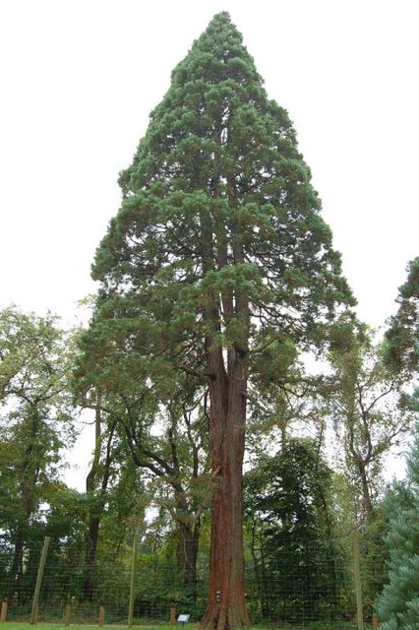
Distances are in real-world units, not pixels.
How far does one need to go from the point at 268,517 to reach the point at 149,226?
9.55 meters

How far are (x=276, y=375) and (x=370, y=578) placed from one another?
6.85m

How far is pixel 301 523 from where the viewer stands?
16348mm

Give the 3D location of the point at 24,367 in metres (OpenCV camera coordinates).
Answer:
(-6.91, 1.96, 21.07)

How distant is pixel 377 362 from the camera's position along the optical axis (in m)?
21.1

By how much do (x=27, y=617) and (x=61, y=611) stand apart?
967 millimetres

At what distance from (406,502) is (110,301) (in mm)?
8251

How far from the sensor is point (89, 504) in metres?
20.3

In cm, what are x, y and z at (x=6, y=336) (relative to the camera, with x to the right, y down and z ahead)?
(-773, 81, 2157)

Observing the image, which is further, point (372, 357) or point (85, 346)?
point (372, 357)

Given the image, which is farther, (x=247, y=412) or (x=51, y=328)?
(x=51, y=328)

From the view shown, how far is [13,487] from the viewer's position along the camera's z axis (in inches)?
785

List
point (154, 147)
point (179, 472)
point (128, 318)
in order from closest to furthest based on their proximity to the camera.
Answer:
point (128, 318) → point (154, 147) → point (179, 472)

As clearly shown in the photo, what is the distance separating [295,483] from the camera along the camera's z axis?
16868mm

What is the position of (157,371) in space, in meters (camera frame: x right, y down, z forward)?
(-0.99, 1.09, 10.85)

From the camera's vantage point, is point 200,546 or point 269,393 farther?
point 200,546

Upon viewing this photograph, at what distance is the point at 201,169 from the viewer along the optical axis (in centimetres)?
1308

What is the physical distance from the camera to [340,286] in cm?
1254

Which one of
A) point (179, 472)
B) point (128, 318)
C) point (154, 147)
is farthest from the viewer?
point (179, 472)

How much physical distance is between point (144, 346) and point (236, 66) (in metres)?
7.71

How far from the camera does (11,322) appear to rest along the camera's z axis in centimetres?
2161

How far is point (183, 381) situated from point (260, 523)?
6171 millimetres

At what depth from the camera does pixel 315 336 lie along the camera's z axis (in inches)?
464
